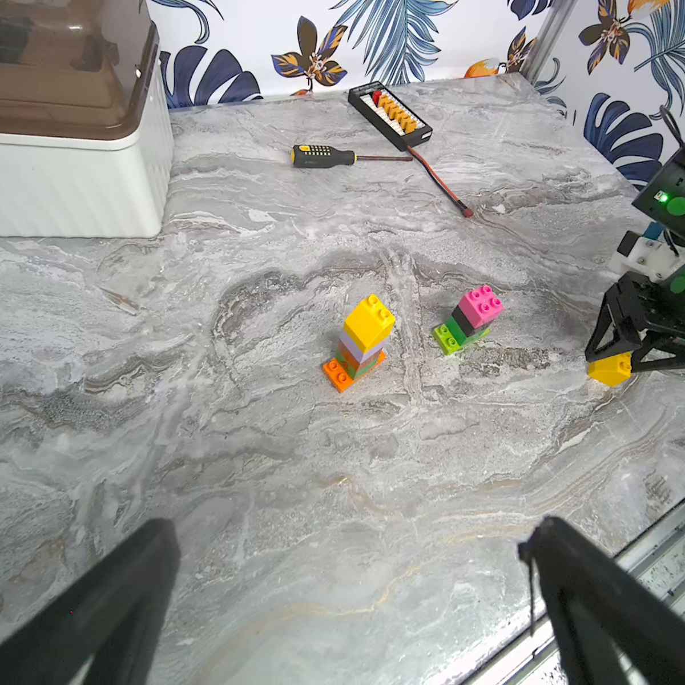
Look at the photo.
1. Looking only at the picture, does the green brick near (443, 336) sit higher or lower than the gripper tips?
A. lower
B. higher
B. higher
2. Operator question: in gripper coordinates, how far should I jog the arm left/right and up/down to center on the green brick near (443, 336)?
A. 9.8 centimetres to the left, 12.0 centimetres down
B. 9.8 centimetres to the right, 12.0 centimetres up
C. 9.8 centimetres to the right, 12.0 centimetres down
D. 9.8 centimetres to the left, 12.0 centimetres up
C. 9.8 centimetres to the right, 12.0 centimetres down
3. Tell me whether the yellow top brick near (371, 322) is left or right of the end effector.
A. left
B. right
B. right
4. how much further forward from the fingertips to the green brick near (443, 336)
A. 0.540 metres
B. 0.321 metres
B. 0.321 metres
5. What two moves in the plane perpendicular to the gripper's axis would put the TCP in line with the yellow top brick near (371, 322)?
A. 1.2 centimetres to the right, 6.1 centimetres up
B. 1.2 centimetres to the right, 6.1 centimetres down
B. 1.2 centimetres to the right, 6.1 centimetres down
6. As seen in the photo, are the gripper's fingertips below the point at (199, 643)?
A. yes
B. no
B. no
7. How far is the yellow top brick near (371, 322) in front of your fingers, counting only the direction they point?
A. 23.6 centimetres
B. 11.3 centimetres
A. 23.6 centimetres
